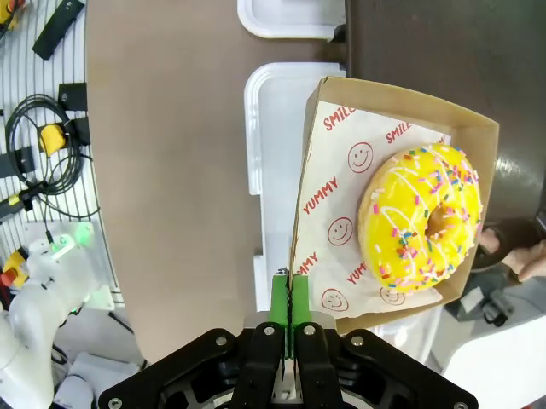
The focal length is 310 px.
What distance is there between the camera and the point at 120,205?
1.496 ft

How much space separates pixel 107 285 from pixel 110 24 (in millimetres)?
580

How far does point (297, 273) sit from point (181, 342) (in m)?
0.482

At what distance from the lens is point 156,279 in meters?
0.500

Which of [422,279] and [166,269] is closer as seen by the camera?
[422,279]

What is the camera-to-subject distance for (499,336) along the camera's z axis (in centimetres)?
62.3

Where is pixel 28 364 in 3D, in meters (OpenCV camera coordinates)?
(-0.407, 0.256, 0.350)

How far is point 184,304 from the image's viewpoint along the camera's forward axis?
51.8cm

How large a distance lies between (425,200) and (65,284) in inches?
25.71

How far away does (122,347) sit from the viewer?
163.9 centimetres

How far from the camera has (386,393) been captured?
0.082 metres

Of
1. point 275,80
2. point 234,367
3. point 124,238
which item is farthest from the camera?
point 124,238

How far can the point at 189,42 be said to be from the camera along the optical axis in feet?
1.253

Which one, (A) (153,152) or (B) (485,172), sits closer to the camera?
(B) (485,172)

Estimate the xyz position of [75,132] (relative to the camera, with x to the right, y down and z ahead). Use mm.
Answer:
(-407, -162, 533)

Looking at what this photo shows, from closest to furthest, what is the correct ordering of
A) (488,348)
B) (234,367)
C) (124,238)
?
(234,367), (124,238), (488,348)

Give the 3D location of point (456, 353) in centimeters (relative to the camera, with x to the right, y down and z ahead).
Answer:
(46.5, 36.0, 62.8)

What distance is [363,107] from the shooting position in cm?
15.4

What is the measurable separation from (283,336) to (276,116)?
1.170 ft

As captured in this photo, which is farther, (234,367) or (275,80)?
(275,80)

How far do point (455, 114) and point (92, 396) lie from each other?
2.007 meters

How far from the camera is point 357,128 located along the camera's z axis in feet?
0.514
